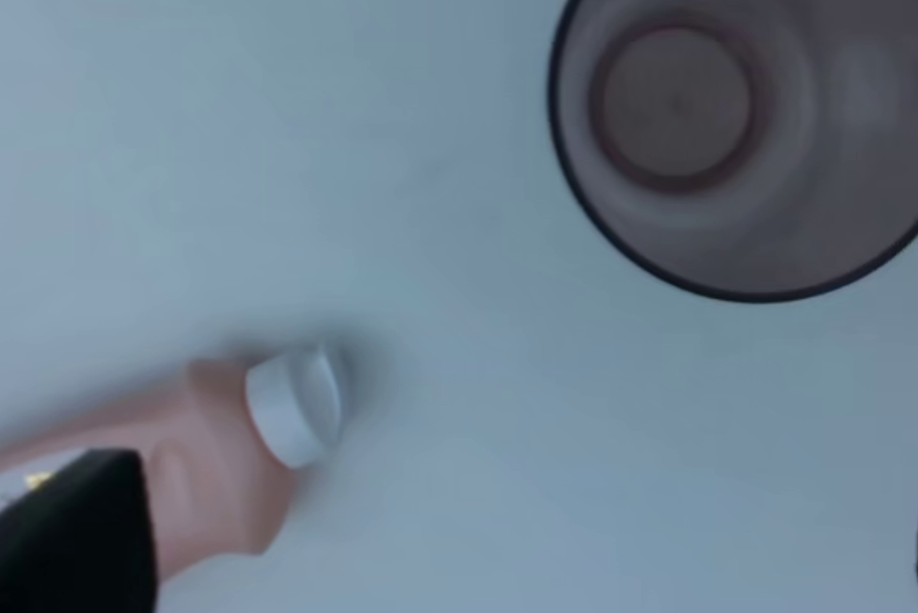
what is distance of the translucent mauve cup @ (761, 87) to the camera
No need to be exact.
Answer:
264 mm
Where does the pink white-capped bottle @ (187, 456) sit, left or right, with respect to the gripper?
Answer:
Left
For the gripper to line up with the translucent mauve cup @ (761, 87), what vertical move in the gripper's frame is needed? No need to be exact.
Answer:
Up: 9 mm
